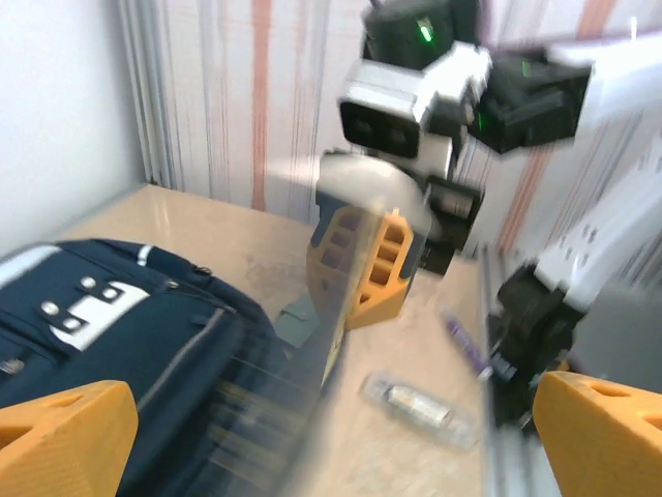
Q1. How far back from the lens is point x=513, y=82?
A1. 0.277 m.

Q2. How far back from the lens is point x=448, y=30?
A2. 0.245 m.

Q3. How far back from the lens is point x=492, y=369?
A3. 0.522 m.

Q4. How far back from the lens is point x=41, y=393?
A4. 0.377 m.

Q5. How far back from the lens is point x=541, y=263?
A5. 0.468 m.

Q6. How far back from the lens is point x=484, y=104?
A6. 0.282 m.

